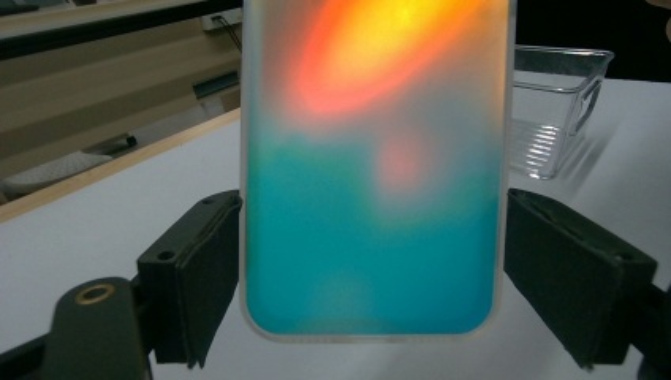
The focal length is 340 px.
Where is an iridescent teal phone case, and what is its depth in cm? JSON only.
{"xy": [375, 75], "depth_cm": 9.0}
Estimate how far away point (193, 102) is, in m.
1.43
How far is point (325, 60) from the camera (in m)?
0.09
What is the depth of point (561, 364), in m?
0.15
